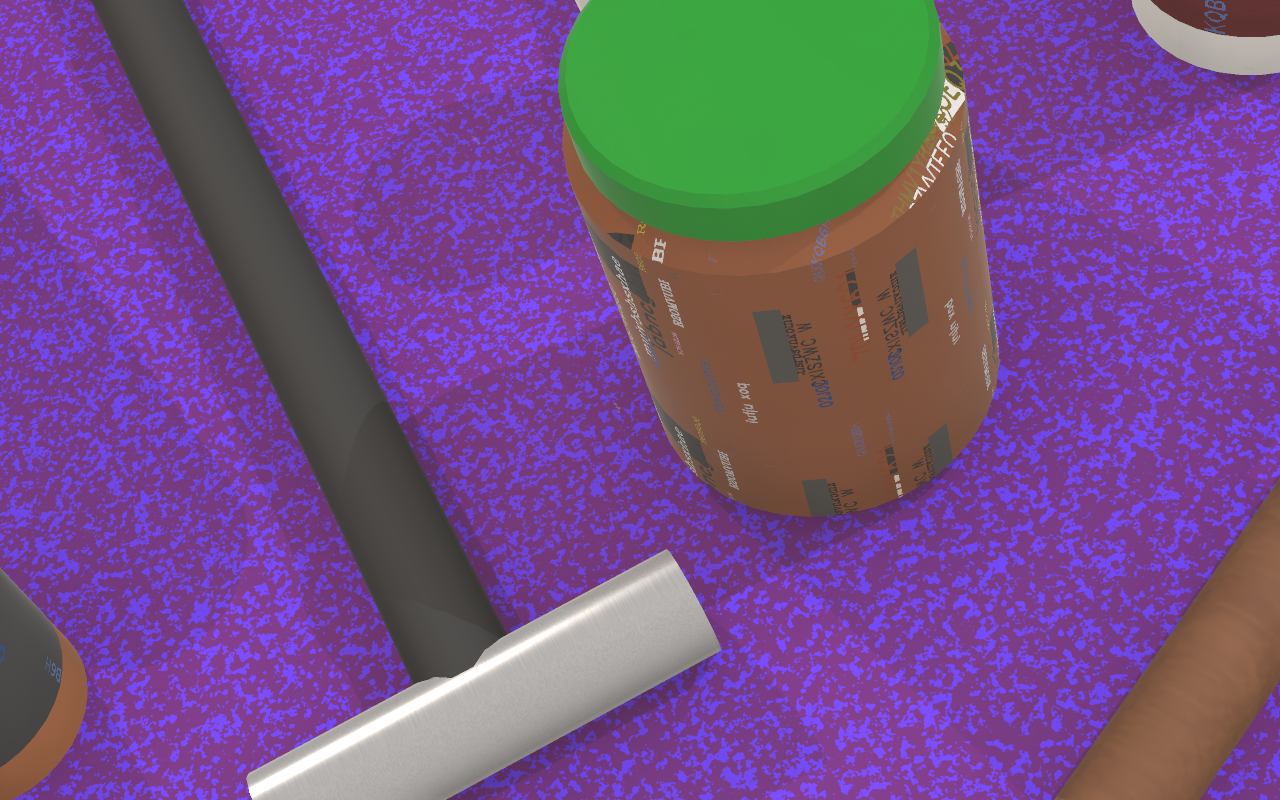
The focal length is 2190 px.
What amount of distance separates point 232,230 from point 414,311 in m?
0.053

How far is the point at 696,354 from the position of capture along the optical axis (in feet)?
1.564

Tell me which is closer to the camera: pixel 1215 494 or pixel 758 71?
pixel 758 71

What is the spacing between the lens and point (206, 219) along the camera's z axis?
0.598m

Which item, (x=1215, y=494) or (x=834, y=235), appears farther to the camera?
(x=1215, y=494)

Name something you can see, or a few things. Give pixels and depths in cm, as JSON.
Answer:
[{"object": "jar", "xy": [788, 237], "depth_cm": 44.1}]

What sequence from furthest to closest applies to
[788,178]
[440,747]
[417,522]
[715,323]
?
[417,522] > [440,747] > [715,323] > [788,178]

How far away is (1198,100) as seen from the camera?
577 mm

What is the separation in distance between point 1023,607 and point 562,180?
184 millimetres

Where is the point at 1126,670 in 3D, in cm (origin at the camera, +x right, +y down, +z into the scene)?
(11.0, 6.1, 49.5)

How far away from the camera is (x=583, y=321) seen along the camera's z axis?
580 millimetres

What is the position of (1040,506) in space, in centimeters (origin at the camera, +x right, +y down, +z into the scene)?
(9.6, 2.5, 52.2)

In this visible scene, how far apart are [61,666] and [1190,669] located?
0.269 meters

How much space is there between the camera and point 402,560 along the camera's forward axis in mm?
521

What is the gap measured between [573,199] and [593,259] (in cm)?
2.2

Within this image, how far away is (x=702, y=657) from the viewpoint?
0.508 m

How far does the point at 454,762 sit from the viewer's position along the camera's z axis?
495 millimetres

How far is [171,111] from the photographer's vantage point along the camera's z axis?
24.36 inches
